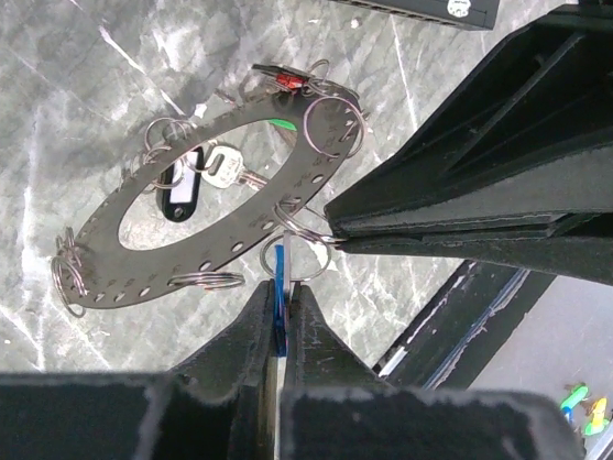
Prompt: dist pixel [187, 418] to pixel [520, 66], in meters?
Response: 0.130 meters

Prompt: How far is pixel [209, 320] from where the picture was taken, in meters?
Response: 0.312 meters

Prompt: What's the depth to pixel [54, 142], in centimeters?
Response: 23.6 centimeters

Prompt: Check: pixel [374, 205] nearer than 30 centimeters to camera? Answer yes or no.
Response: yes

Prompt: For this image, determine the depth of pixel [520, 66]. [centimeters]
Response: 13.1 centimeters

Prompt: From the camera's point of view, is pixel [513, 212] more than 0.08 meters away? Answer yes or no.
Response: yes

